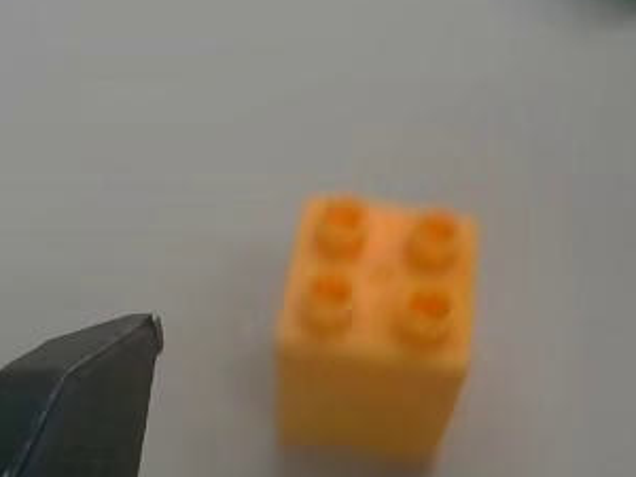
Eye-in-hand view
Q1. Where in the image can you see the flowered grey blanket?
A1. not visible

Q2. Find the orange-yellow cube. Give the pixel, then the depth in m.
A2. <378, 323>, 0.13 meters

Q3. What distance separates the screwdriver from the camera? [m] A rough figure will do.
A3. not in the image

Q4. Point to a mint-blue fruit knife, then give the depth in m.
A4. no mint-blue fruit knife in this image

